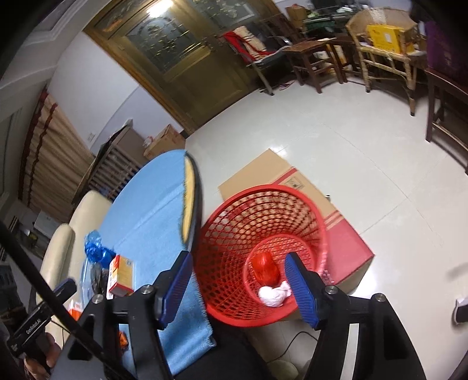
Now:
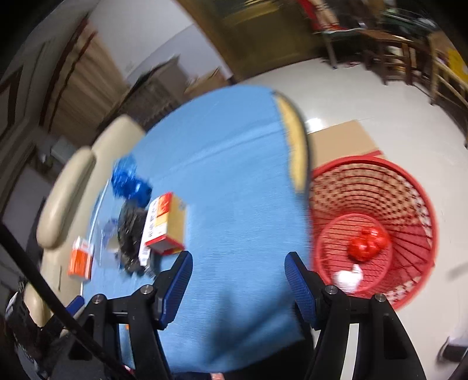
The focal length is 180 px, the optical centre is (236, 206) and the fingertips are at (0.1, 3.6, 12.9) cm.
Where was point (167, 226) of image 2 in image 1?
[117, 277]
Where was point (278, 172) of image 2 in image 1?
[176, 227]
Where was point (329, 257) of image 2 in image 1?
[255, 279]
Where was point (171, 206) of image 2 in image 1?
[120, 263]
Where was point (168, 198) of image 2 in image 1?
[118, 258]
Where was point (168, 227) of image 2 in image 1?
[118, 278]
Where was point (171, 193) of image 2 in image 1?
[119, 255]
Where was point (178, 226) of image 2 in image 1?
[127, 276]
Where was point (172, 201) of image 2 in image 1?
[120, 260]
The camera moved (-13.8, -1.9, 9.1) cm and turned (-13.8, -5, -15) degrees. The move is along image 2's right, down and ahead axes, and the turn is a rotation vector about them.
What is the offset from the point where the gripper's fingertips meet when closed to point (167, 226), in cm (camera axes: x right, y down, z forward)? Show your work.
In image 1: (117, 277)
Lens distortion: too large to triangulate
Depth ≈ 22.9 cm
Right of the camera ≈ -9.4 cm
Down from the camera ≈ 2.8 cm
From the fingertips = (right, down, depth) - fingertips = (-9.4, 2.8, 22.9) - (0.1, 3.6, 12.9) = (-9.5, -0.8, 10.0) cm
Would the fingertips close on that exact spot? no
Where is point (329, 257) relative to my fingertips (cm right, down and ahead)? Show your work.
In image 1: (255, 279)
Lens distortion: too large to triangulate
Depth ≈ 30.5 cm
Right of the camera ≈ 17.9 cm
Down from the camera ≈ 10.0 cm
From the fingertips = (right, down, depth) - fingertips = (17.9, 10.0, 30.5) - (0.1, 3.6, 12.9) = (17.8, 6.4, 17.6) cm
Would the fingertips close on that exact spot? no
